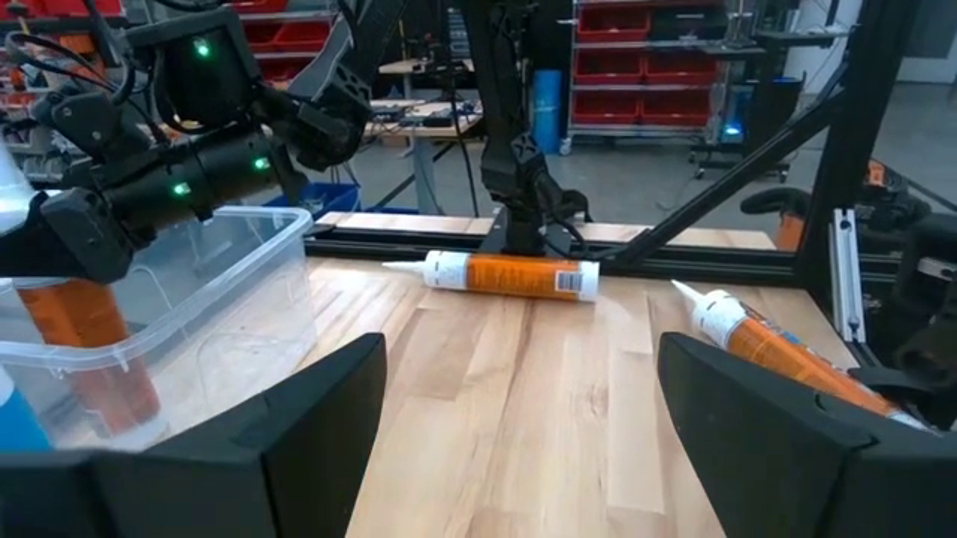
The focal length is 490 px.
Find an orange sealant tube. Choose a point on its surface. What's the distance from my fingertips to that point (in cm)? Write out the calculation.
Where the fingertips would meet: at (527, 358), depth ~ 11.0 cm
Orange sealant tube: at (489, 274), depth ~ 60.6 cm
Ahead = object depth - fingertip depth = 60.6 - 11.0 = 49.6 cm
Right of the fingertips ~ -0.1 cm
Down from the fingertips ~ -1.8 cm
Straight-line distance = sqrt(ahead**2 + right**2 + down**2) = sqrt(49.6**2 + (-0.1)**2 + (-1.8)**2) = 49.6 cm
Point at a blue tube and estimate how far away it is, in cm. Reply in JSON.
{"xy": [546, 88], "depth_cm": 412.0}
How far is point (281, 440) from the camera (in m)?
0.061
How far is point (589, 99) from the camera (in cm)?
440.8
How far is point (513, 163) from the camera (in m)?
0.595
